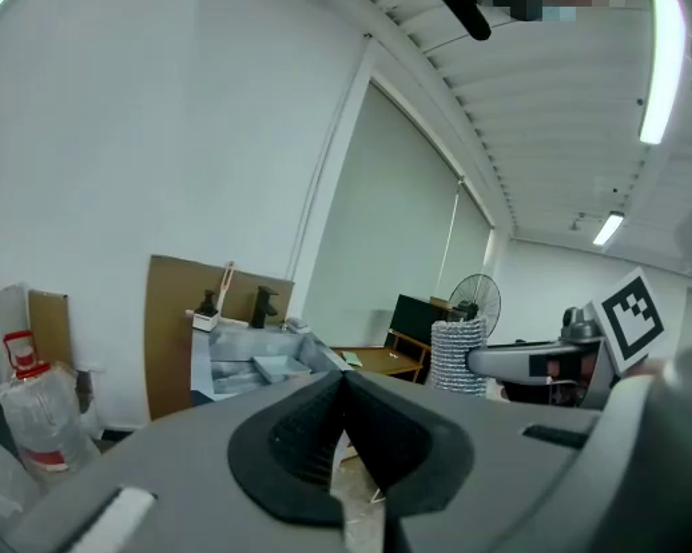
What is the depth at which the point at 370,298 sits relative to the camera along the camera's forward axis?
1603mm

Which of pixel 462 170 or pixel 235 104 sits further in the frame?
pixel 462 170

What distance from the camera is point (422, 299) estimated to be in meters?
1.421

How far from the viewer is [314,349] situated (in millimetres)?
804

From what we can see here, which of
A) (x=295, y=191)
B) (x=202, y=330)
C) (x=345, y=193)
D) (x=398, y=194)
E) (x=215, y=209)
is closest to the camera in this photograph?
(x=202, y=330)

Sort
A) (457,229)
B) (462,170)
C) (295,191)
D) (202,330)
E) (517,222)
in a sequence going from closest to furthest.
(202,330) → (295,191) → (462,170) → (457,229) → (517,222)

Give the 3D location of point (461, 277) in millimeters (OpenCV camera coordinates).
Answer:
(1714, 13, 2779)

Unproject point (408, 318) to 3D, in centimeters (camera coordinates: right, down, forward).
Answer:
(44.9, 30.4, 141.1)

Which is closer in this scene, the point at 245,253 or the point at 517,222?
the point at 245,253

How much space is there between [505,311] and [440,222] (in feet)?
10.011

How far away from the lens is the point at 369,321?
5.420ft

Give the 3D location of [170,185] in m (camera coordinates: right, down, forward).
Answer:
(-0.657, -0.345, 0.566)

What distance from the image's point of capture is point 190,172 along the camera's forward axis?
0.602 meters

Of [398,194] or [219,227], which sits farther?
[398,194]

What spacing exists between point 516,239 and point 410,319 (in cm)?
427.9

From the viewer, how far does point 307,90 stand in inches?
31.10

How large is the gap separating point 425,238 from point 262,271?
5.391 feet

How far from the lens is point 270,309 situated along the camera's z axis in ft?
2.396

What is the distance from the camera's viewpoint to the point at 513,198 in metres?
2.687

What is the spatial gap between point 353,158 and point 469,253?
2480 millimetres

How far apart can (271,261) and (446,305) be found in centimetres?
117.7

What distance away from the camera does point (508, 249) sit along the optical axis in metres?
3.835

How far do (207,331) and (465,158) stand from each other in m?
2.749
